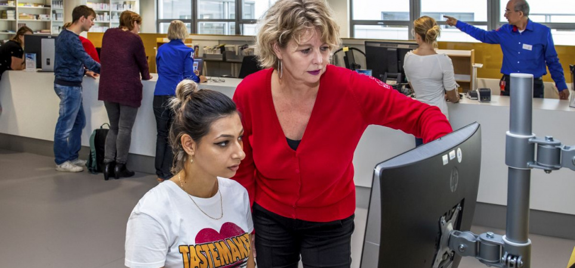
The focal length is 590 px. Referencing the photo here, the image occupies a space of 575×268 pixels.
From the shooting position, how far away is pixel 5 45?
6.29 m

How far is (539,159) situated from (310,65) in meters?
0.82

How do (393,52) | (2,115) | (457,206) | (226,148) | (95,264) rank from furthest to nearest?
(2,115) → (393,52) → (95,264) → (226,148) → (457,206)

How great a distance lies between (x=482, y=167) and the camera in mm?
3988

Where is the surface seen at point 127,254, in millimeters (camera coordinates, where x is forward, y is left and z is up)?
(1480, 401, -301)

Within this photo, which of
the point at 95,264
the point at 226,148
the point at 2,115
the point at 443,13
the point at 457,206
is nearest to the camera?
the point at 457,206

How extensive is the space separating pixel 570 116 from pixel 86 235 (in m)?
3.18

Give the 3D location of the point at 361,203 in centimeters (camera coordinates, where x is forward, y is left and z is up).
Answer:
(448, -56, -53)

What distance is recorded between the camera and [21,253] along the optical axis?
357 cm

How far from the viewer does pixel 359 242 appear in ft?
12.3

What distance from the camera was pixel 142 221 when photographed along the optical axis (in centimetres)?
146

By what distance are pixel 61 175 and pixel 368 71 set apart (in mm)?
2971

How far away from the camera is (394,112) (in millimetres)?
1591

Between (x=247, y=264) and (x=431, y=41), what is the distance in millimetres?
2587

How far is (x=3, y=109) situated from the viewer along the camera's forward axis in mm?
6340

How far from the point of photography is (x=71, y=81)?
5.25m

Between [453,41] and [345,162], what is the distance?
5.46m

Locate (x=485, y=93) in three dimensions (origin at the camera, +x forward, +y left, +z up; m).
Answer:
(4.02, -1.34, 0.28)

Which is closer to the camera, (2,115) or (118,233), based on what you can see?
(118,233)

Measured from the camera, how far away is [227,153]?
158 centimetres

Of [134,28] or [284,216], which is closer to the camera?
[284,216]

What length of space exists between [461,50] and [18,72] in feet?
15.5
